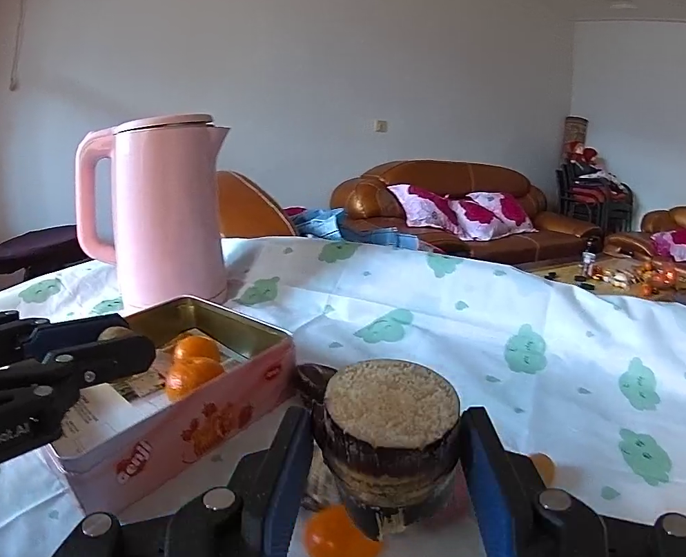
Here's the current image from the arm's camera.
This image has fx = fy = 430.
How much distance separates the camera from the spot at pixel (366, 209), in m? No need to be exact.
2.65 metres
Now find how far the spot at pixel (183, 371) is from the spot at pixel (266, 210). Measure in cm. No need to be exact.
123 centimetres
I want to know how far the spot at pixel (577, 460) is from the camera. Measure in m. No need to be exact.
0.24 metres
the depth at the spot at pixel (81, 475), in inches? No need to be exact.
7 inches
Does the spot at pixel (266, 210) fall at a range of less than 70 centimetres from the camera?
no
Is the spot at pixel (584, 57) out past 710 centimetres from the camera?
no
